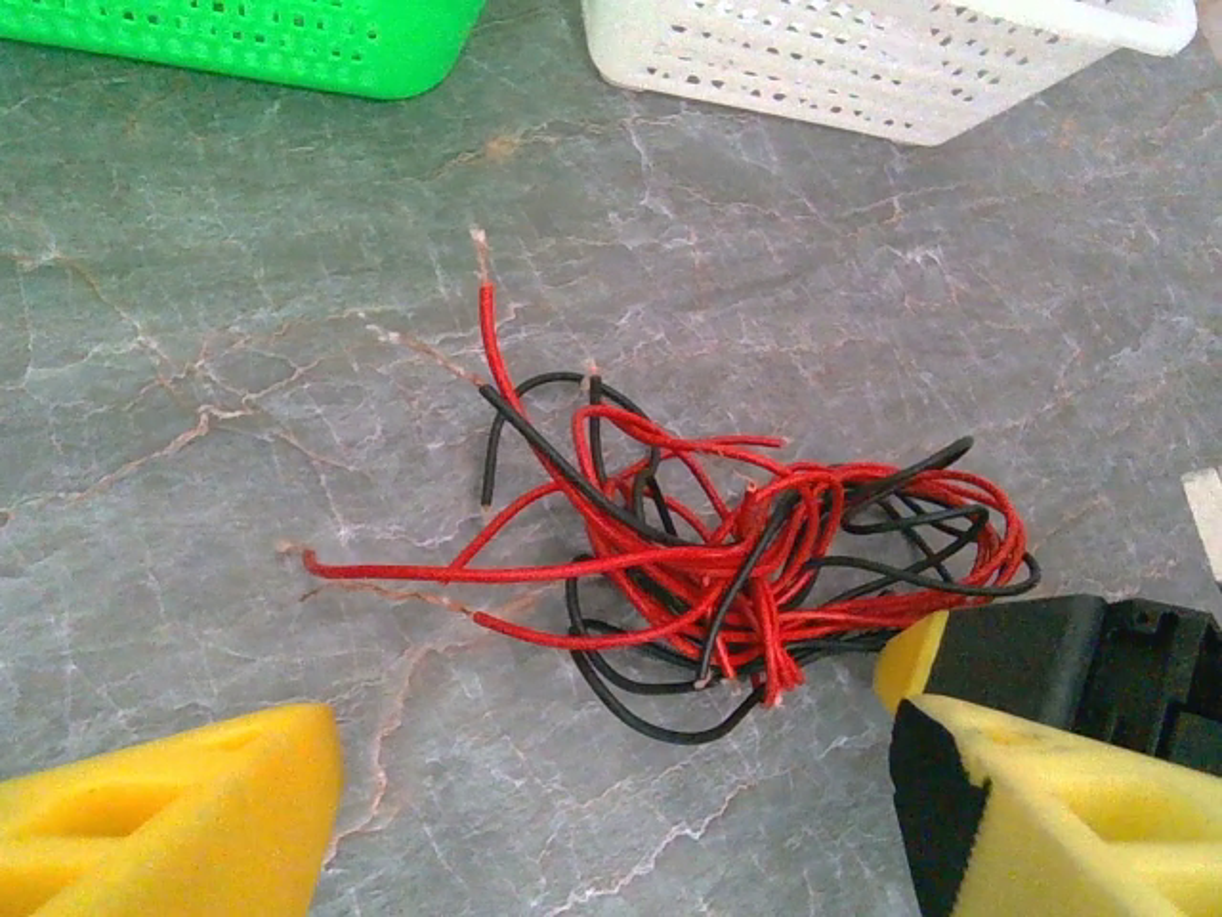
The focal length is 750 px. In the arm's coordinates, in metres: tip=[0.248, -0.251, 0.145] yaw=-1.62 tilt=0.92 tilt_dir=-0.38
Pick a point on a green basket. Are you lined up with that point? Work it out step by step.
Green basket: at (379, 48)
Where the gripper would land if it went straight down: (429, 758)
Error right in the picture ≈ -0.042 m
Error up in the picture ≈ 0.213 m
Picture right, in the arm's axes = (cos(yaw), sin(yaw)) = (cos(-1.62), sin(-1.62)) = (-0.049, -0.999)
Picture up, in the arm's axes = (-sin(yaw), cos(yaw)) = (0.999, -0.049)
Move = error right × picture right + error up × picture up = -0.042 × (-0.049, -0.999) + 0.213 × (0.999, -0.049) = (0.215, 0.032) m
New position = tip + move = (0.248, -0.251) + (0.215, 0.032) = (0.463, -0.219) m
Length of the move = √(0.215² + 0.032²) = 0.217 m
Lined up (within 0.02 m)? 0.217 ≥ 0.02, so no
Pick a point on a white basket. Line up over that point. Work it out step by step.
White basket: at (909, 71)
Where the gripper would land if it went straight down: (429, 758)
Error right in the picture ≈ 0.162 m
Error up in the picture ≈ 0.261 m
Picture right, in the arm's axes = (cos(yaw), sin(yaw)) = (cos(-1.62), sin(-1.62)) = (-0.049, -0.999)
Picture up, in the arm's axes = (-sin(yaw), cos(yaw)) = (0.999, -0.049)
Move = error right × picture right + error up × picture up = 0.162 × (-0.049, -0.999) + 0.261 × (0.999, -0.049) = (0.253, -0.175) m
New position = tip + move = (0.248, -0.251) + (0.253, -0.175) = (0.501, -0.426) m
Length of the move = √(0.253² + (-0.175)²) = 0.308 m
Lined up before moving (within 0.02 m)? 0.308 ≥ 0.02, so no
